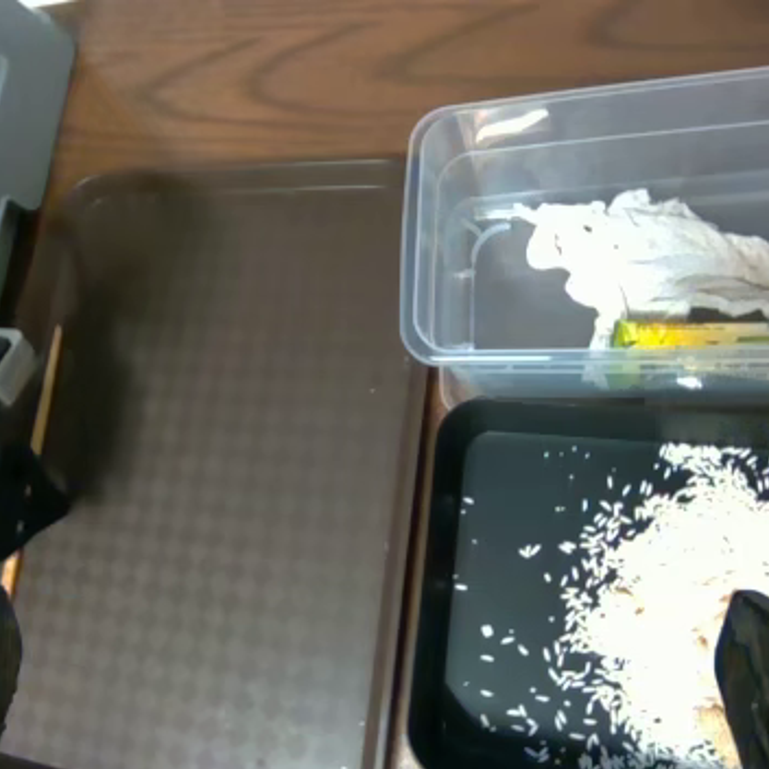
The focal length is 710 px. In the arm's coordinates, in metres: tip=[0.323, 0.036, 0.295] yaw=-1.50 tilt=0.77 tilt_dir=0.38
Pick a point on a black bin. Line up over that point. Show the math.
Black bin: pixel (540, 571)
Spot straight below the gripper: (526, 618)
Error right in the picture ≈ 0.009 m
Error up in the picture ≈ 0.023 m
Picture right, in the arm's axes = (cos(yaw), sin(yaw)) = (cos(-1.50), sin(-1.50)) = (0.071, -0.997)
Picture up, in the arm's axes = (-sin(yaw), cos(yaw)) = (0.997, 0.071)
Move = error right × picture right + error up × picture up = 0.009 × (0.071, -0.997) + 0.023 × (0.997, 0.071) = (0.024, -0.007) m
Target = tip + move = (0.323, 0.036) + (0.024, -0.007) = (0.347, 0.029) m
Distance to move = √(0.024² + (-0.007)²) = 0.025 m
Already lined up (within 0.02 m)? 0.025 ≥ 0.02, so no
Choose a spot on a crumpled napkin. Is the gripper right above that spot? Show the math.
Crumpled napkin: pixel (671, 245)
Spot straight below the gripper: (526, 618)
Error right in the picture ≈ 0.090 m
Error up in the picture ≈ 0.189 m
Picture right, in the arm's axes = (cos(yaw), sin(yaw)) = (cos(-1.50), sin(-1.50)) = (0.071, -0.997)
Picture up, in the arm's axes = (-sin(yaw), cos(yaw)) = (0.997, 0.071)
Move = error right × picture right + error up × picture up = 0.090 × (0.071, -0.997) + 0.189 × (0.997, 0.071) = (0.195, -0.076) m
Target = tip + move = (0.323, 0.036) + (0.195, -0.076) = (0.518, -0.040) m
Distance to move = √(0.195² + (-0.076)²) = 0.209 m
Lined up (within 0.02 m)? 0.209 ≥ 0.02, so no
